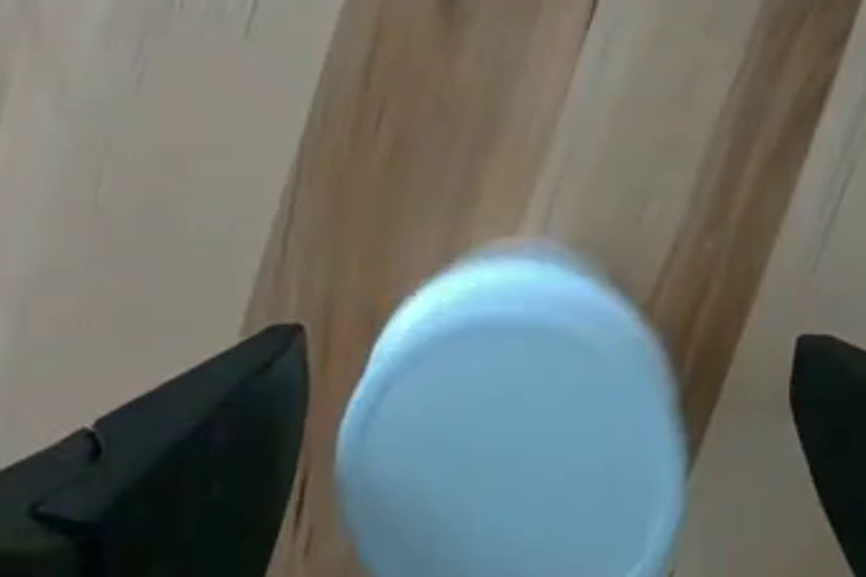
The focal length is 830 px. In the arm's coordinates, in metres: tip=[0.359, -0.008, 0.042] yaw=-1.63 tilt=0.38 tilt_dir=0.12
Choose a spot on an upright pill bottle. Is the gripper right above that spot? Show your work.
Upright pill bottle: pixel (514, 442)
Where the gripper would land: (564, 375)
Error right in the picture: about -0.005 m
Error up in the picture: about -0.003 m
Picture right, in the arm's axes = (cos(yaw), sin(yaw)) = (cos(-1.63), sin(-1.63)) = (-0.059, -0.998)
Picture up, in the arm's axes = (-sin(yaw), cos(yaw)) = (0.998, -0.059)
Move = error right * picture right + error up * picture up = -0.005 * (-0.059, -0.998) + (-0.003) * (0.998, -0.059) = (-0.003, 0.005) m
New position = tip + move = (0.359, -0.008) + (-0.003, 0.005) = (0.356, -0.003) m
Length of the move = sqrt((-0.003)^2 + 0.005^2) = 0.006 m
Lined up (within 0.02 m)? 0.006 < 0.02, so yes
